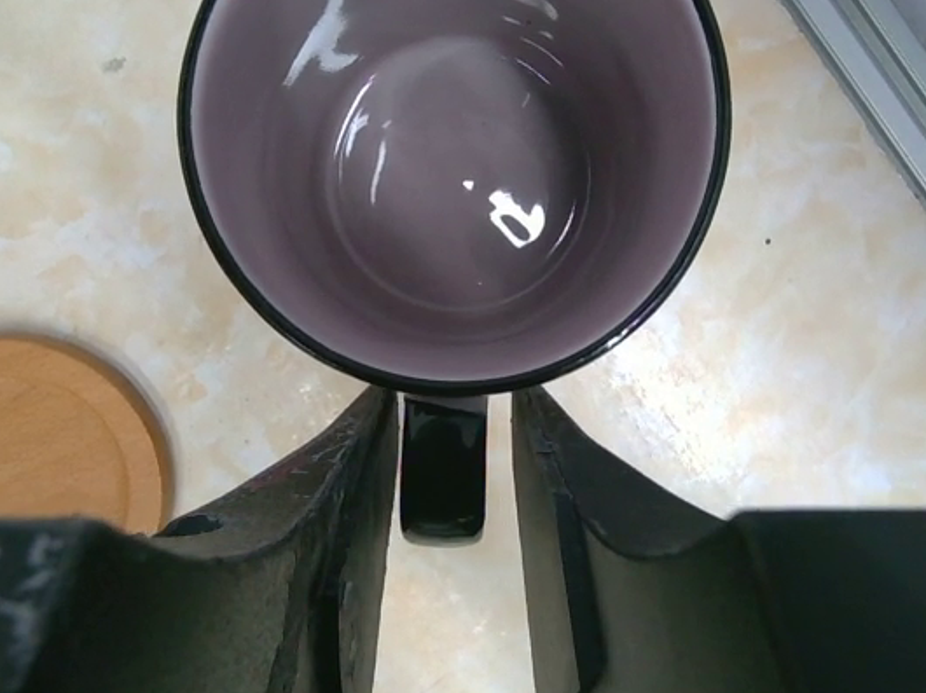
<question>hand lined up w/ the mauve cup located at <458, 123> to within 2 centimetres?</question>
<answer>No</answer>
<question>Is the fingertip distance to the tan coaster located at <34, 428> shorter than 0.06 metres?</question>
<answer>No</answer>
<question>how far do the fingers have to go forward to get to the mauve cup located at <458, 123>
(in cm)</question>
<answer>4 centimetres</answer>
